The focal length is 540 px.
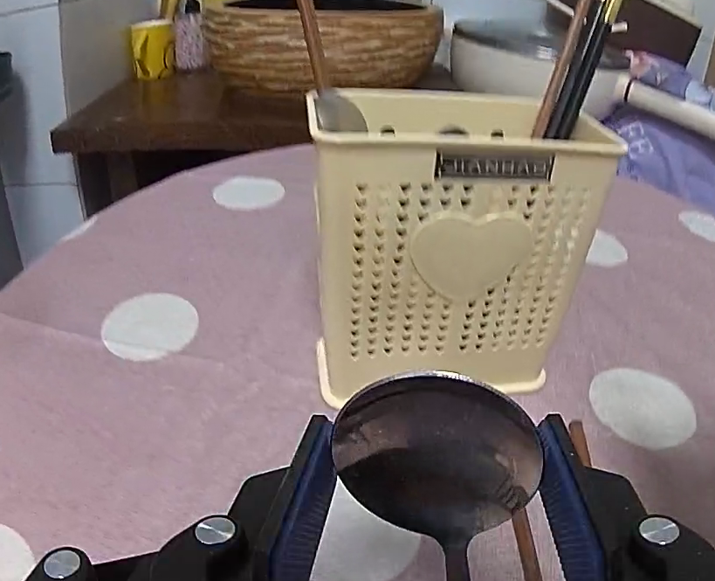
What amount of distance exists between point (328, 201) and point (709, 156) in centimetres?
67.5

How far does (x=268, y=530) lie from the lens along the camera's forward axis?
0.079m

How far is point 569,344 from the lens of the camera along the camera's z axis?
0.338 metres

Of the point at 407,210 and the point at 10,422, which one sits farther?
the point at 10,422

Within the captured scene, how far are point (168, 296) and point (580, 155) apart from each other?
0.938ft

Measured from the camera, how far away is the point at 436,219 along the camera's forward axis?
0.224m

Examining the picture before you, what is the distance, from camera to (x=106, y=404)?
28.3cm

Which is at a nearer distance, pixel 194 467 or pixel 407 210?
pixel 407 210

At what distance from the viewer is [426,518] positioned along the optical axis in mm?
106

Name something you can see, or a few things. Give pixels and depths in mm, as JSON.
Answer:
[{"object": "cream utensil holder", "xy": [435, 250], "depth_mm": 235}, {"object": "wooden-handled spoon", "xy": [308, 14], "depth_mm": 236}]

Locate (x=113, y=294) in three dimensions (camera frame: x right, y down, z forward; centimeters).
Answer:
(-18.1, 0.3, 36.8)

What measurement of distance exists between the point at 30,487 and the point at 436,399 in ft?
0.797

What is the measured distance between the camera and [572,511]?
0.259 feet

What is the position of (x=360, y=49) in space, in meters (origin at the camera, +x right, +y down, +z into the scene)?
(-0.003, -0.320, 0.667)

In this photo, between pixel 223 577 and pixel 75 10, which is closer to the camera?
pixel 223 577

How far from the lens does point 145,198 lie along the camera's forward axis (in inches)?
19.40

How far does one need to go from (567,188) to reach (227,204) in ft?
1.120

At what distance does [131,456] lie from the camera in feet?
0.841
